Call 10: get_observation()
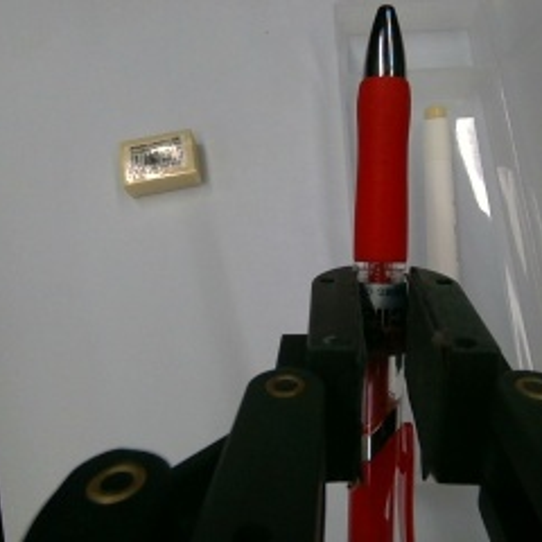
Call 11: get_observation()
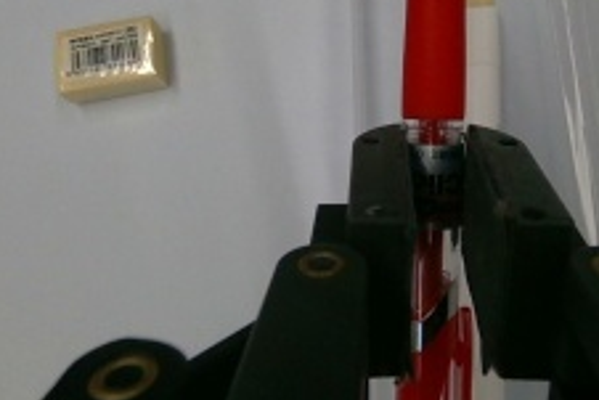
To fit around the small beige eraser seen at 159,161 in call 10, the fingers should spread 3.5 cm.
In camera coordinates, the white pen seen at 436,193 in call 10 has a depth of 22.0 cm.
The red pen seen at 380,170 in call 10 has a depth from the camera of 9.2 cm.
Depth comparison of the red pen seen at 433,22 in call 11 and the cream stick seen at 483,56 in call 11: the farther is the cream stick.
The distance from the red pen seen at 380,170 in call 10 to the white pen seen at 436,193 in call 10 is 13.5 cm.
